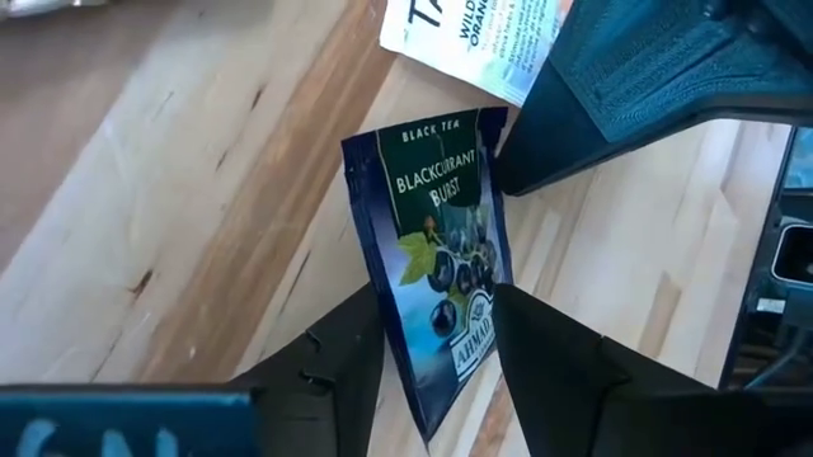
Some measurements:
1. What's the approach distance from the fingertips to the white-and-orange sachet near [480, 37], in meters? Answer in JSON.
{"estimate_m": 0.032}
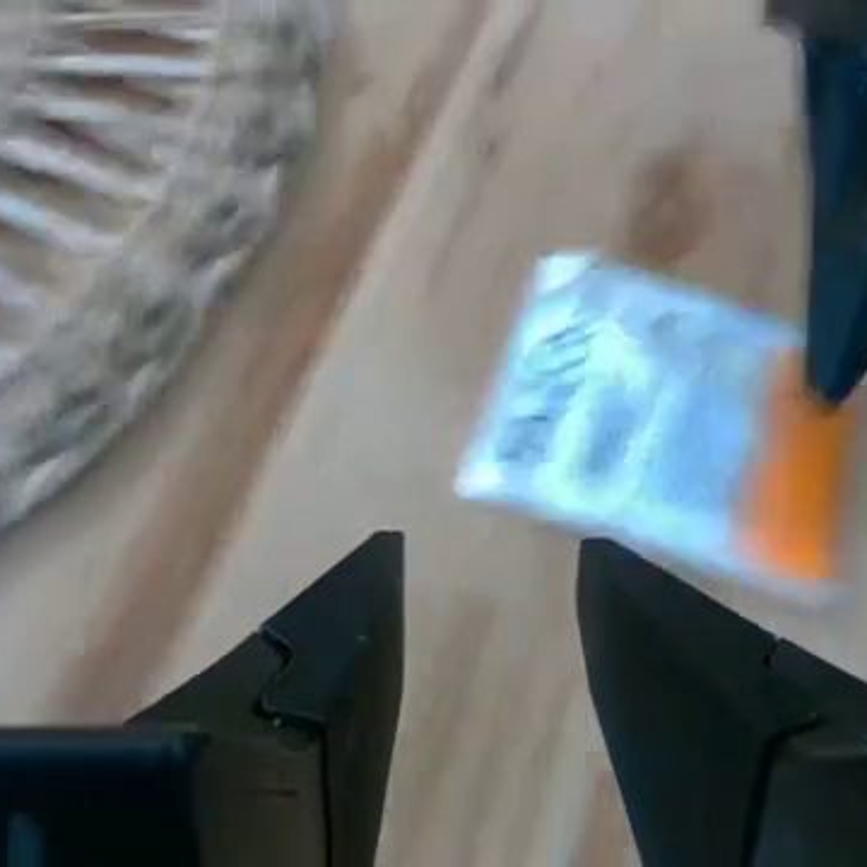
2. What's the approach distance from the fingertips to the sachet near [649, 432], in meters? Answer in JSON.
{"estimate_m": 0.072}
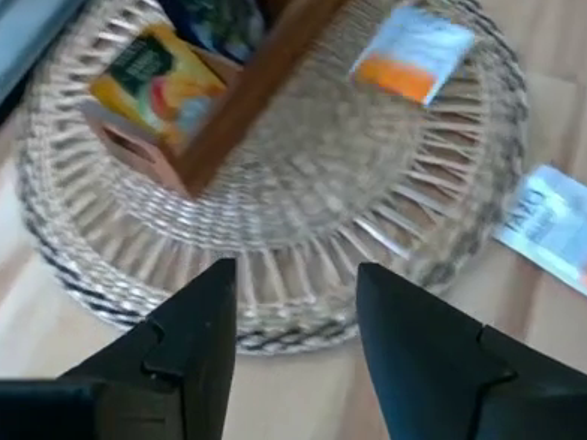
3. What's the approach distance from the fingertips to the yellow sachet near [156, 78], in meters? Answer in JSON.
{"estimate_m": 0.214}
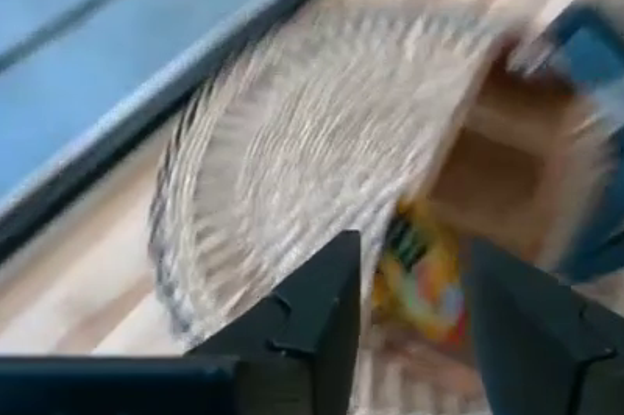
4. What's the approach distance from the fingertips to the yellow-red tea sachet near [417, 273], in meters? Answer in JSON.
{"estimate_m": 0.145}
